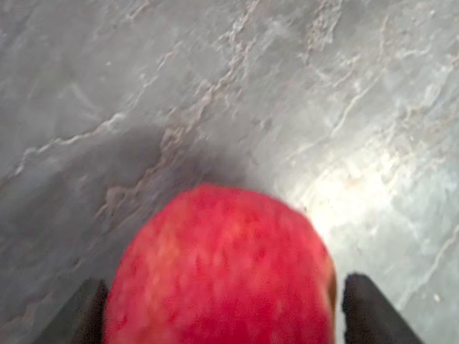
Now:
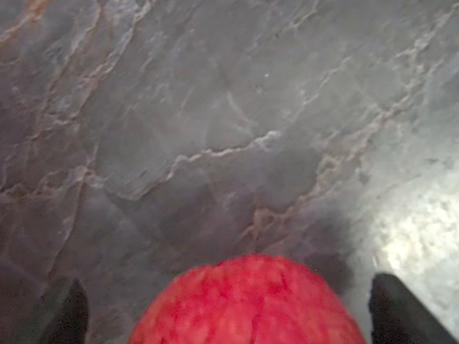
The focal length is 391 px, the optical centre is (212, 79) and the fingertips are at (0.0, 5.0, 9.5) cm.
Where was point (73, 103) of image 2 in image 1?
out of view
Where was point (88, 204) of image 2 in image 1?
out of view
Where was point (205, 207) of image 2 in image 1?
[58, 194]
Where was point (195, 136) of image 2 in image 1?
[43, 127]
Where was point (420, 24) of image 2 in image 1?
[236, 10]
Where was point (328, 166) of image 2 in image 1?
[171, 139]
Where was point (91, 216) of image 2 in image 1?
out of view
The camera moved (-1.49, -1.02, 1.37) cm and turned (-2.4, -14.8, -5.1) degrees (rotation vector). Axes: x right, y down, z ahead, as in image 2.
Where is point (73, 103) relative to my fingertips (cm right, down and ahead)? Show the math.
Match in image 1: out of view, so can't triangulate
Depth by eye: about 11.7 cm
Right of the camera = (x - centre x) * depth / focal length = (73 - 212) * 11.7 / 391 = -4.2 cm
Down from the camera = (y - centre y) * depth / focal length = (103 - 79) * 11.7 / 391 = 0.7 cm
Offset = (right, down, depth) - fingertips = (-4.2, 0.7, 11.7) - (0.0, 5.0, 9.5) = (-4.2, -4.3, 2.2) cm
Is that point where the fingertips would close? no
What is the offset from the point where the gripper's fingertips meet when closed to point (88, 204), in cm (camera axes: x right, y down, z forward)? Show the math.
Match in image 1: out of view, so can't triangulate
Depth by eye: about 11.6 cm
Right of the camera: about -3.7 cm
Down from the camera: about 3.5 cm
Offset = (right, down, depth) - fingertips = (-3.7, 3.5, 11.6) - (0.0, 5.0, 9.5) = (-3.7, -1.5, 2.1) cm
Is that point where the fingertips would close? no
